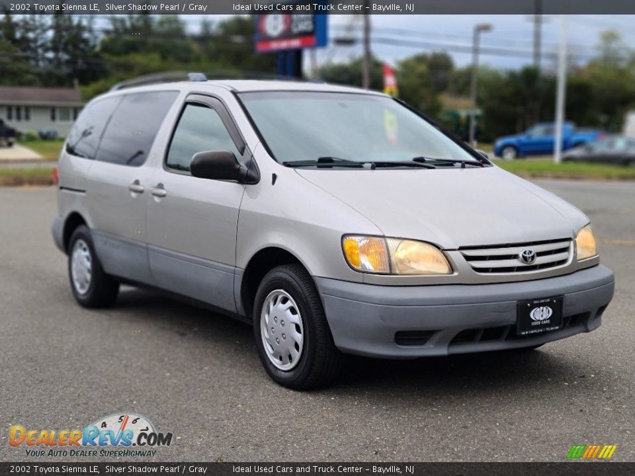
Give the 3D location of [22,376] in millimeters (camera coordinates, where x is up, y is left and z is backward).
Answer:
(-795, 1690, -4656)

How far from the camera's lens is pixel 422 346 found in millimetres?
3930

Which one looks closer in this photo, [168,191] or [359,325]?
[359,325]

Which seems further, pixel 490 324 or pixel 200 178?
pixel 200 178

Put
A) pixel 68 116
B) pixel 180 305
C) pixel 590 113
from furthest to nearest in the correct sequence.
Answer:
1. pixel 590 113
2. pixel 68 116
3. pixel 180 305

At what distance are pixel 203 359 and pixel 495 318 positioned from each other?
6.39 ft

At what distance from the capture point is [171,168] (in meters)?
5.37

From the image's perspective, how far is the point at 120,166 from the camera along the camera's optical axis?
19.4 feet

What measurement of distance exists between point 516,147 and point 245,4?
48.4ft

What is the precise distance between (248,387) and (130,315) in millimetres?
2189

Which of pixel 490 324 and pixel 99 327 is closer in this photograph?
pixel 490 324

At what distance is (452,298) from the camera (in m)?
3.83

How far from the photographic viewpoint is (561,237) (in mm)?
4223

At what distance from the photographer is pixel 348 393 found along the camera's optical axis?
4.25 meters

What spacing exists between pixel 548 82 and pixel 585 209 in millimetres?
43032

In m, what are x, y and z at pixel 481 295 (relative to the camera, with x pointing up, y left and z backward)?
(-0.27, -0.78, -3.86)

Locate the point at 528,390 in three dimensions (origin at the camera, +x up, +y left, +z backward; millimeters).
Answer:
(-801, -1110, -4262)

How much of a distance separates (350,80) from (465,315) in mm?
53126

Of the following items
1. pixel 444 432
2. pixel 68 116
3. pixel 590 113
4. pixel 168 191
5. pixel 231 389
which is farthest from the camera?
pixel 590 113

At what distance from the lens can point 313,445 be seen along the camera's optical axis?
357 centimetres

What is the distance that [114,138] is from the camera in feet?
20.4

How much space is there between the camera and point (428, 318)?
3820 millimetres

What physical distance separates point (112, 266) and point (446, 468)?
3.46 m
